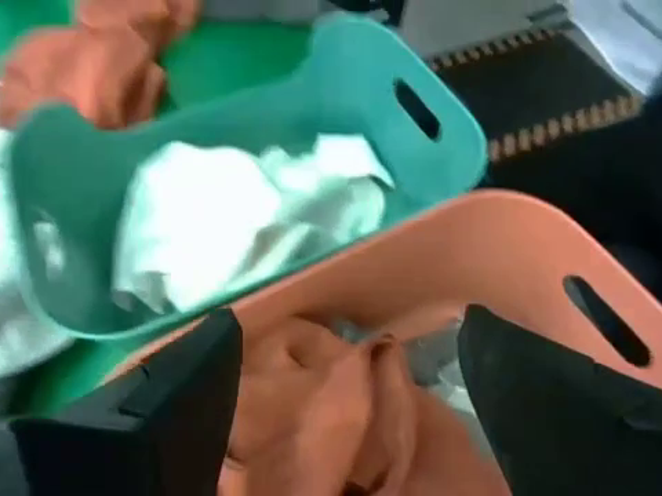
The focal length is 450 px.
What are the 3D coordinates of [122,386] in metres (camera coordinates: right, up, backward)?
(-0.031, -0.021, -0.065)

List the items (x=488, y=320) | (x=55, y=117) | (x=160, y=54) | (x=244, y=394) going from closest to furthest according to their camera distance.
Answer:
(x=488, y=320), (x=244, y=394), (x=55, y=117), (x=160, y=54)

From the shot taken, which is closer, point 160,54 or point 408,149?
point 408,149

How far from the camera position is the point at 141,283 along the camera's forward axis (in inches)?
12.02

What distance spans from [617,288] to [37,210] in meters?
0.329

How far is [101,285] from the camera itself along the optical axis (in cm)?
30.9

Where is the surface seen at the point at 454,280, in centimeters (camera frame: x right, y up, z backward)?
(7.8, -2.1, -29.0)

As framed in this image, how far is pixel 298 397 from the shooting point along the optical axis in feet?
0.676

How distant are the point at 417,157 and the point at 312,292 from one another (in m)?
0.163

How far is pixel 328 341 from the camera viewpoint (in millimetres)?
228

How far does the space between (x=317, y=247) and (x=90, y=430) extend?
0.906 ft

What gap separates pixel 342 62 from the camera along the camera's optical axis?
36.4cm

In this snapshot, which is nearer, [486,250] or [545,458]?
[545,458]

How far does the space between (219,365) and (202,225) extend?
236 millimetres

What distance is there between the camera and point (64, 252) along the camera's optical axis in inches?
10.75

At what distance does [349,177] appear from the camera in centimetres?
36.8

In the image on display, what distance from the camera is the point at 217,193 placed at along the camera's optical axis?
31.1 centimetres

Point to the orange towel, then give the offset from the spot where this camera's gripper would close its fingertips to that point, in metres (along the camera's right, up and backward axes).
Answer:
(331, 400), offset (-0.004, -0.047, -0.085)
